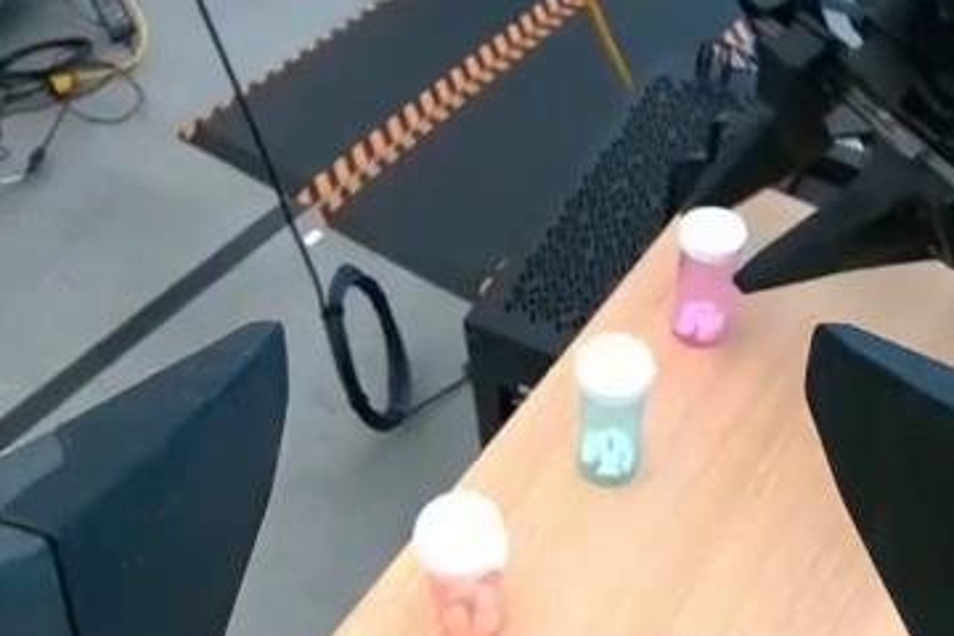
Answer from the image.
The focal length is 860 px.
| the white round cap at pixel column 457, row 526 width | 27mm |
